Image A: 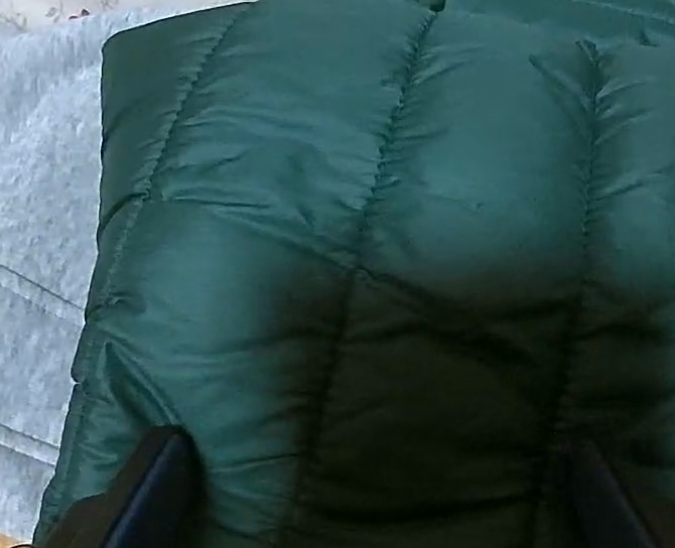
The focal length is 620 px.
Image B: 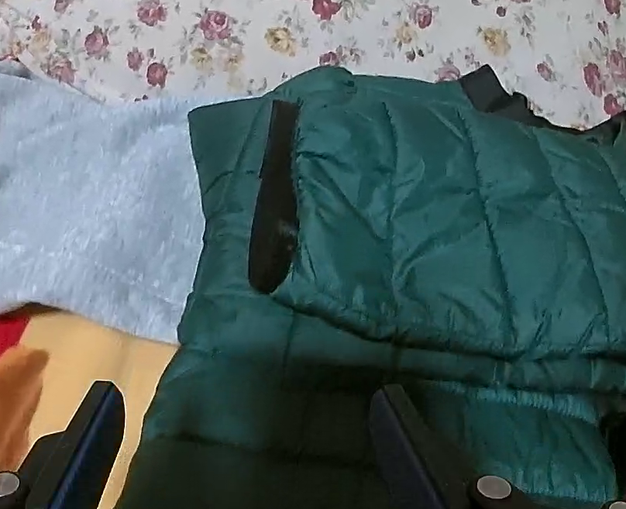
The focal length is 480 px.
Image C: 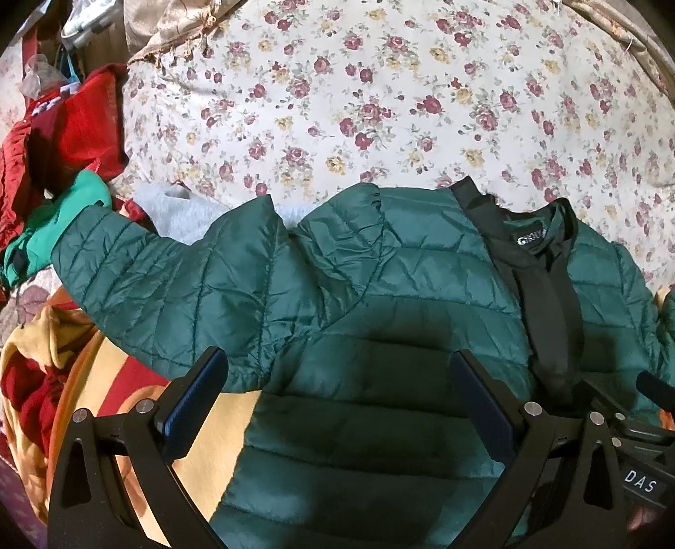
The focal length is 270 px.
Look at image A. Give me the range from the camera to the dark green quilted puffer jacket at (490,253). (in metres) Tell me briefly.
It's 0.119 m away.

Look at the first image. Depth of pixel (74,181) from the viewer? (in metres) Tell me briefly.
0.187 m.

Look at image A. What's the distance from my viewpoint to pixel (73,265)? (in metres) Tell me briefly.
The camera is 0.173 m from pixel (73,265).

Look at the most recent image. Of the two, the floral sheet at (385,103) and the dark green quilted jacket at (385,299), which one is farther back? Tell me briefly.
The floral sheet lies farther out.

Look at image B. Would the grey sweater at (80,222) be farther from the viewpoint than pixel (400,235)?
Yes

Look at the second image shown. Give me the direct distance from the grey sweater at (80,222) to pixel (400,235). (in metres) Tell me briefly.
0.166 m or so.

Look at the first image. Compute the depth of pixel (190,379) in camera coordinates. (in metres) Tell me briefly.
Approximately 0.114 m.

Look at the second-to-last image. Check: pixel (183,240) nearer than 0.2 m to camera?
No

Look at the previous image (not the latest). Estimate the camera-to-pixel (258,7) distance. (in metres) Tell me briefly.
Pixel (258,7) sits about 0.355 m away.

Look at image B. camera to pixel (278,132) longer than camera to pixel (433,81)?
No

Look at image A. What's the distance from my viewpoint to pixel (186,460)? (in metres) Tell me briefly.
Close to 0.106 m.

